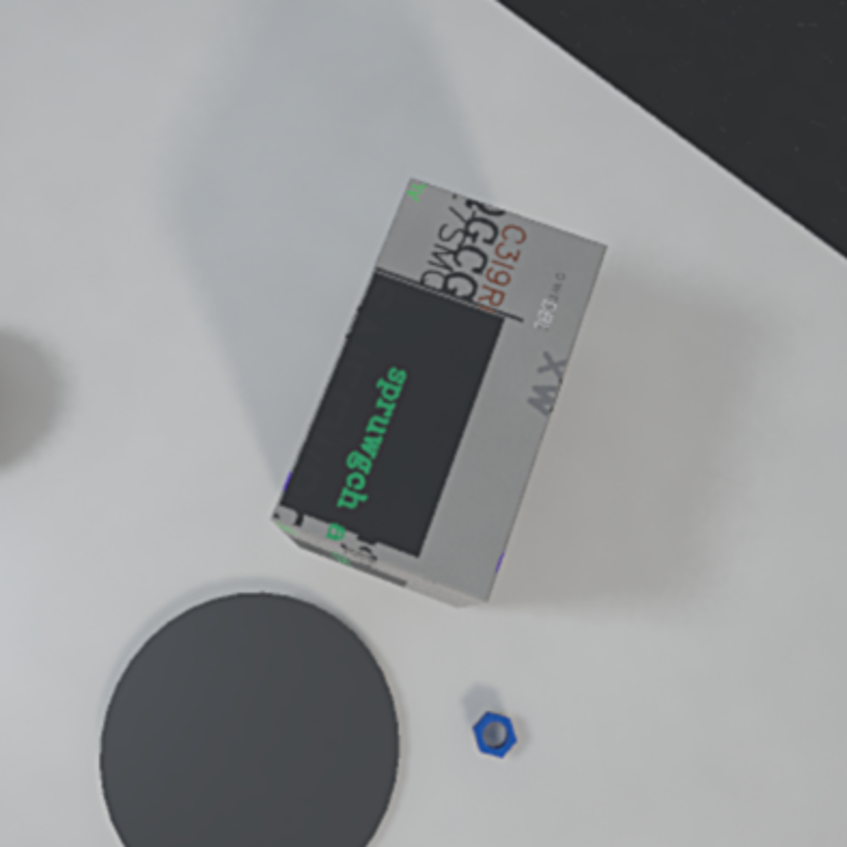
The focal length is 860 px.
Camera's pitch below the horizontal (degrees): 77
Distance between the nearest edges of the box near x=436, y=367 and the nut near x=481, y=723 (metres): 0.035
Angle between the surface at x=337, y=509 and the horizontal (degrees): 0
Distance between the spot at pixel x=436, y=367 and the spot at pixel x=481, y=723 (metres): 0.129
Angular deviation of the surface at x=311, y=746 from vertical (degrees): 90
